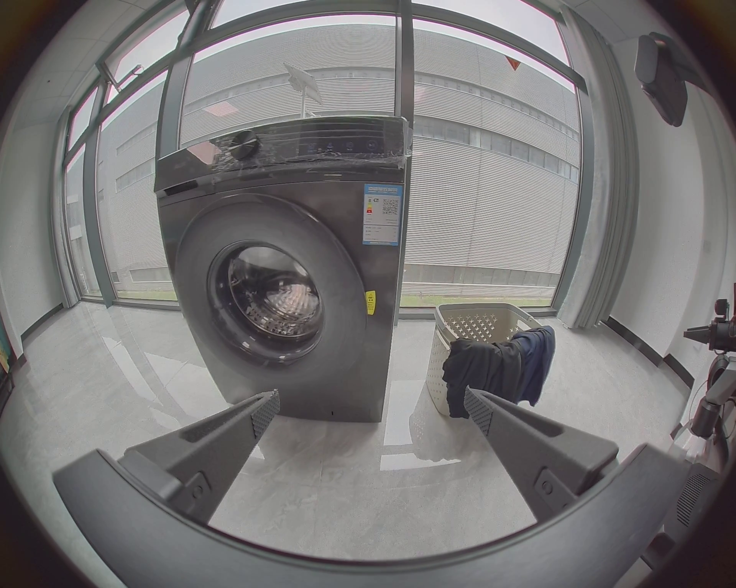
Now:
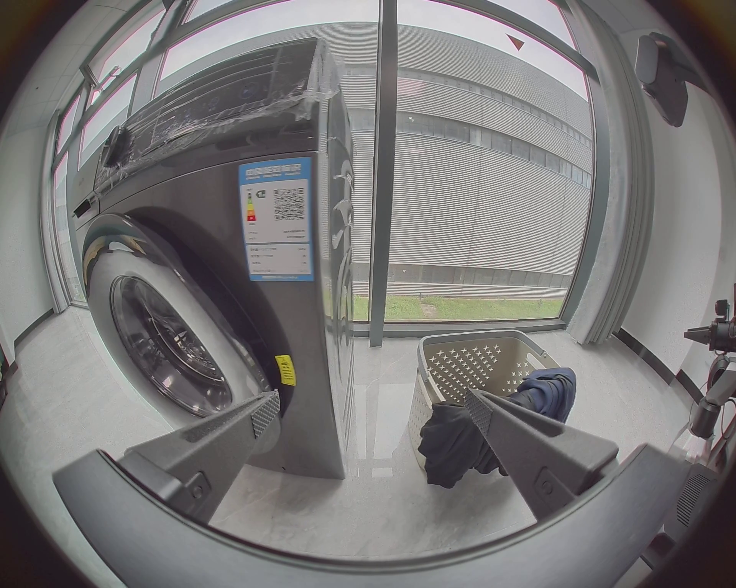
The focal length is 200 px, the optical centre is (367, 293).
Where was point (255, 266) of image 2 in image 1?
[367, 236]
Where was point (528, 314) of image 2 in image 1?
[522, 302]
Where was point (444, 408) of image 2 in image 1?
[459, 341]
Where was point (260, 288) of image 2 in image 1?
[367, 249]
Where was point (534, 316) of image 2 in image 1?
[528, 305]
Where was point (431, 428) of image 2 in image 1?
[450, 359]
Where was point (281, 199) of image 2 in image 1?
[386, 204]
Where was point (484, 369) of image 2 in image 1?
[484, 335]
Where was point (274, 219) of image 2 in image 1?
[381, 213]
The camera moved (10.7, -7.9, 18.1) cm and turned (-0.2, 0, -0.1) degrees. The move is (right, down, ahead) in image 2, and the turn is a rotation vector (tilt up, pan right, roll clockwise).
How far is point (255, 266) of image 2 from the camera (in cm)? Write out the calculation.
In image 1: (367, 236)
Lens distortion: too large to triangulate
Depth by eye ≈ 17.5 cm
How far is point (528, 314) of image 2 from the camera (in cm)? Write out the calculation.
In image 1: (522, 302)
Lens distortion: too large to triangulate
Depth by eye ≈ 116.5 cm
